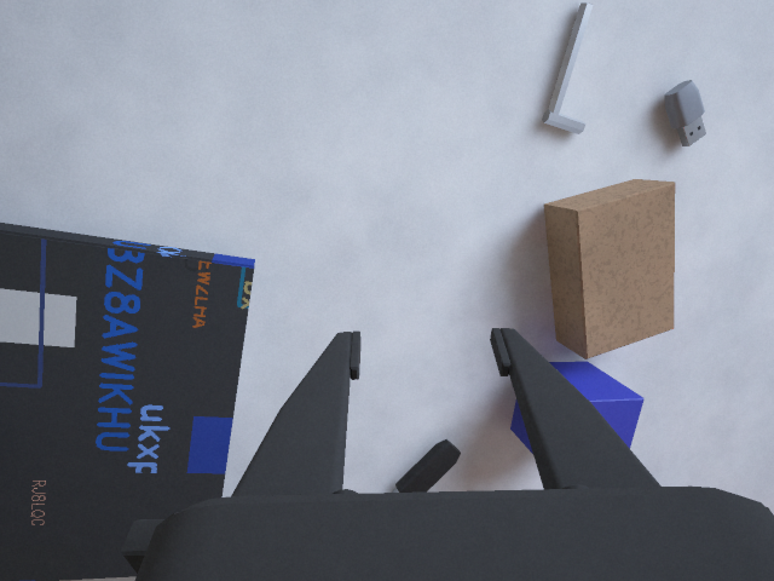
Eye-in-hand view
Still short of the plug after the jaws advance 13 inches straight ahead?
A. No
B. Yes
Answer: A
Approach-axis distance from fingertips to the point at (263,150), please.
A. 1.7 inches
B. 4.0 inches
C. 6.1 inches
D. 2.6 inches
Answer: B
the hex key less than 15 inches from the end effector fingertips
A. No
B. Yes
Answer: B
